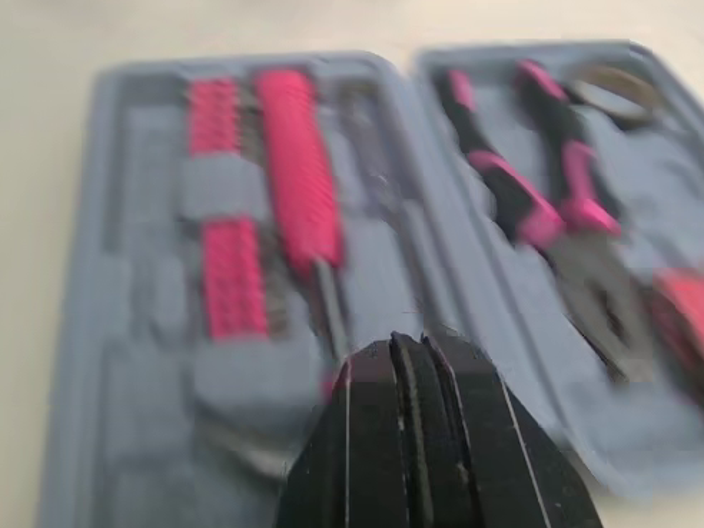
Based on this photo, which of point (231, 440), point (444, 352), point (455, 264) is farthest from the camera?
point (455, 264)

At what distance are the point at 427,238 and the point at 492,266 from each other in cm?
2.4

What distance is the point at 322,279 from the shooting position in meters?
0.17

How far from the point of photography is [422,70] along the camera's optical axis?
0.24 meters

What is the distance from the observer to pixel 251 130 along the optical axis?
0.21 m

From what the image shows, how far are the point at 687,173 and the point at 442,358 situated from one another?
18.7 centimetres

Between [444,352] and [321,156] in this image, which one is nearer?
[444,352]

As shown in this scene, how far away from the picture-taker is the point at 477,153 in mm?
206

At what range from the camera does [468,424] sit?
2.55 inches

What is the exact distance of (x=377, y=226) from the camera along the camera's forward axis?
0.18 metres

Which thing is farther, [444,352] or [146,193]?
[146,193]

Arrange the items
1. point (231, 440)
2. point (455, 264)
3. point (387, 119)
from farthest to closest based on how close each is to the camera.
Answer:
point (387, 119), point (455, 264), point (231, 440)

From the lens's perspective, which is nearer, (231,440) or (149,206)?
(231,440)

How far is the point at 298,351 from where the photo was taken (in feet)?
0.51

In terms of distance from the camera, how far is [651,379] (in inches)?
5.98

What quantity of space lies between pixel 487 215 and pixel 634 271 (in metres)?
0.05

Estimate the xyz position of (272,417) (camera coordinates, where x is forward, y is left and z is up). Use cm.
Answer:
(14.4, 2.0, -3.9)

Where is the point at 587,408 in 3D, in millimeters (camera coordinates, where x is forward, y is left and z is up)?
(145, -63, -39)

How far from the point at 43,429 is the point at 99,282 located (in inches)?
1.74

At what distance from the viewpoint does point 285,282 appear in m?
0.17

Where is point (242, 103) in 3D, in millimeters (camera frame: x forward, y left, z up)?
(221, 42, 62)

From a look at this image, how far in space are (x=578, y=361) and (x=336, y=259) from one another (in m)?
0.08

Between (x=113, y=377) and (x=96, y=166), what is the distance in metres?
0.08
